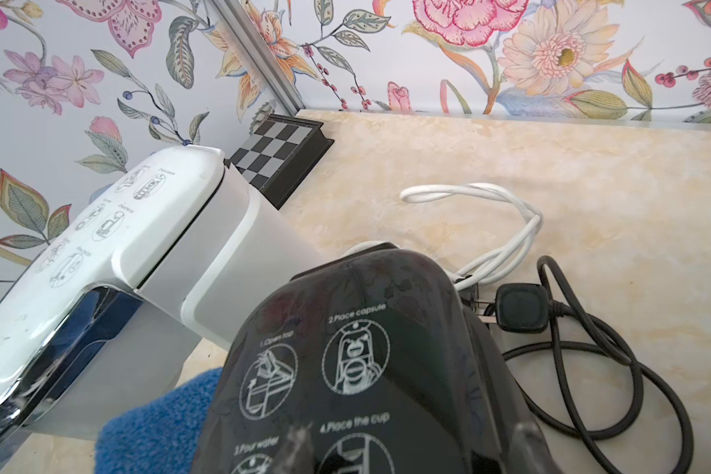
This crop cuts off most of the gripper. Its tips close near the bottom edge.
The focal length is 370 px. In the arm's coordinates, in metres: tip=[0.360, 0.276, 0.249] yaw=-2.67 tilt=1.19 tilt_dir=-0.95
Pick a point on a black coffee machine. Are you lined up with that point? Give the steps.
Black coffee machine: at (362, 386)
Spot straight below the gripper: (412, 455)
Gap right in the image ≈ -0.012 m
Gap up in the image ≈ 0.015 m
Image right, in the arm's axes = (cos(yaw), sin(yaw)) = (cos(-2.67), sin(-2.67)) = (-0.891, -0.454)
Image up, in the arm's axes = (-sin(yaw), cos(yaw)) = (0.454, -0.891)
Move = gap right × image right + gap up × image up = -0.012 × (-0.891, -0.454) + 0.015 × (0.454, -0.891) = (0.018, -0.008) m
Target = tip + move = (0.360, 0.276) + (0.018, -0.008) = (0.378, 0.268) m
Length of the move = √(0.018² + (-0.008)²) = 0.01970 m
Lined up (within 0.02 m)? 0.01970 < 0.02, so yes
